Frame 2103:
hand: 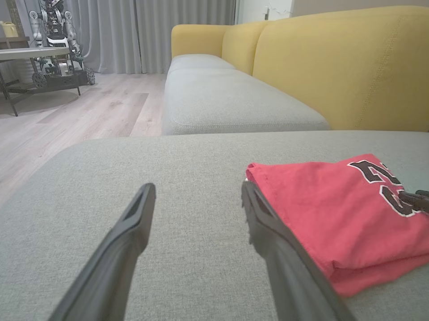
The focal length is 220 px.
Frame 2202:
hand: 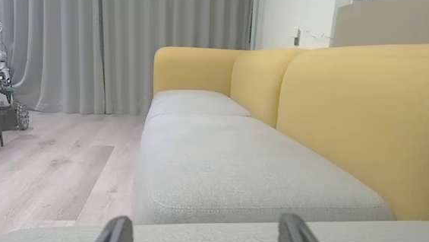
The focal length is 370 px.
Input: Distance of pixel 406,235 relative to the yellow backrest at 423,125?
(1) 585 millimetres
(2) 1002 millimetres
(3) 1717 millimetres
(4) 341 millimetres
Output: (4)
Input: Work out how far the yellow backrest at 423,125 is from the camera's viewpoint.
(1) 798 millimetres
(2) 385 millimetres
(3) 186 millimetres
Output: (1)
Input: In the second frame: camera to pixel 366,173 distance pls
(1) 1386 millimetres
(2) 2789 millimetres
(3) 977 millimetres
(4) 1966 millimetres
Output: (3)
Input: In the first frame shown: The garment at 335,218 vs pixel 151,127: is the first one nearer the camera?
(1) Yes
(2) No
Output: (1)
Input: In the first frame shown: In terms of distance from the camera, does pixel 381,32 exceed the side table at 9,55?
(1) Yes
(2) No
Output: (2)
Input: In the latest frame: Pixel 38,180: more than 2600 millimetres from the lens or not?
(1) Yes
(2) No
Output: (2)
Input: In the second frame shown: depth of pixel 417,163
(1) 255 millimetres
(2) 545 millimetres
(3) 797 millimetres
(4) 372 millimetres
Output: (3)
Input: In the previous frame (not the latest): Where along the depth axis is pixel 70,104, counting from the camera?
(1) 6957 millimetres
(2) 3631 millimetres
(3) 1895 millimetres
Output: (3)
